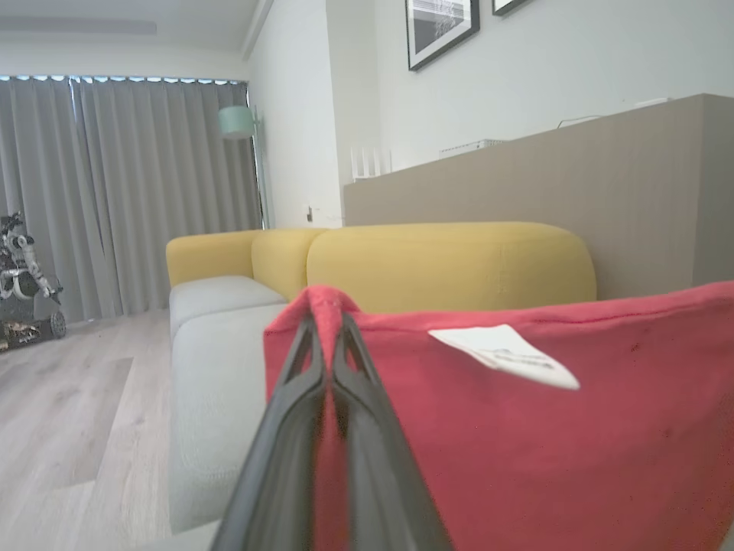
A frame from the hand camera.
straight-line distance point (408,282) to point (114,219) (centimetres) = 327.1
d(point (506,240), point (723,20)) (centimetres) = 70.9
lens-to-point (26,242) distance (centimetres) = 249.5
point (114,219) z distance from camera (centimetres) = 315.6
